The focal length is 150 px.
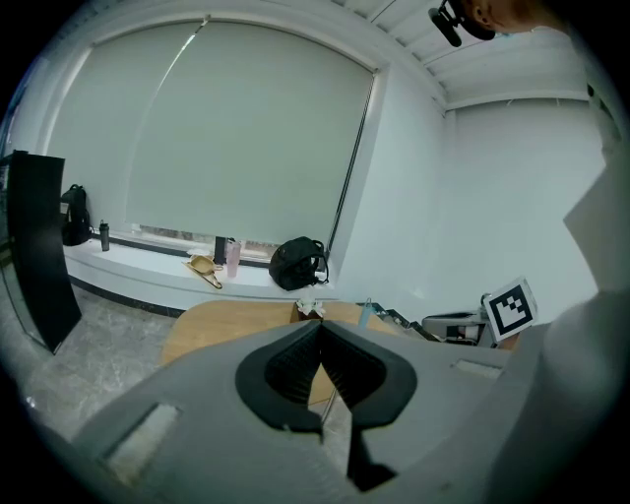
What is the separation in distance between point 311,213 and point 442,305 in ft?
5.19

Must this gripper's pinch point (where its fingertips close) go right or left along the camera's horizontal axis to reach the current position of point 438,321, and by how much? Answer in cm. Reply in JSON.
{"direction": "right", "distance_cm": 20.3}

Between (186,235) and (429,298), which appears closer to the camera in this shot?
(186,235)

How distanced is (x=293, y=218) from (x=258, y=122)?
2.502 feet

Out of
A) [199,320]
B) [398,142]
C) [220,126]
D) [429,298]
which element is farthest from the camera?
[429,298]

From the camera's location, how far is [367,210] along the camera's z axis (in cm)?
108.2

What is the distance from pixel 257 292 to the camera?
0.97 meters

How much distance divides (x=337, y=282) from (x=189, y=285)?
3.565 ft

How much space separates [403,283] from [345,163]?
1.40 m

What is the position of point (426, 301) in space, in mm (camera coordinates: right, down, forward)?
(1205, 577, 1361)

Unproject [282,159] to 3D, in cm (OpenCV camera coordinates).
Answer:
(-24.9, -64.9, 97.8)

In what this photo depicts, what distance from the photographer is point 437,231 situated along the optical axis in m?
1.34

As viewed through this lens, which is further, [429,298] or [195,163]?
[429,298]

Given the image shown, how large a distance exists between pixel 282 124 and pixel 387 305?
199.8cm

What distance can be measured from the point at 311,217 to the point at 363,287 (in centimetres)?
78.9

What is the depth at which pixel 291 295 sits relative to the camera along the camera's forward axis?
1.07 metres

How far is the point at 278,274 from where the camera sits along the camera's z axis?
96.6 centimetres

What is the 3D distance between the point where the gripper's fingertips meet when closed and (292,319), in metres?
0.53

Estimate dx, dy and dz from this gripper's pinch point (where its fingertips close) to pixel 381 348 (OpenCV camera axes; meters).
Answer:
(0.026, -0.002, -0.045)

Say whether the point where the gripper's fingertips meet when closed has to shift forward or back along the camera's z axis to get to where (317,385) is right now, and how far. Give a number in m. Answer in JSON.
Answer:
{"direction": "forward", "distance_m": 0.277}

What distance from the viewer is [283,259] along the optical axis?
0.96 metres

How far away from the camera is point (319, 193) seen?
3.809ft

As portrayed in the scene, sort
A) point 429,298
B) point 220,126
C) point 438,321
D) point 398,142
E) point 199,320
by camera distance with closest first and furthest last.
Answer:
point 438,321 < point 199,320 < point 220,126 < point 398,142 < point 429,298

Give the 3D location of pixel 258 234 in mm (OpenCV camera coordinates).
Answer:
(-441, -109, 1091)

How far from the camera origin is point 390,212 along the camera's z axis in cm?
116.6

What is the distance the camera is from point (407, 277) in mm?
1526

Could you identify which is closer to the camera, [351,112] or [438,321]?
[438,321]
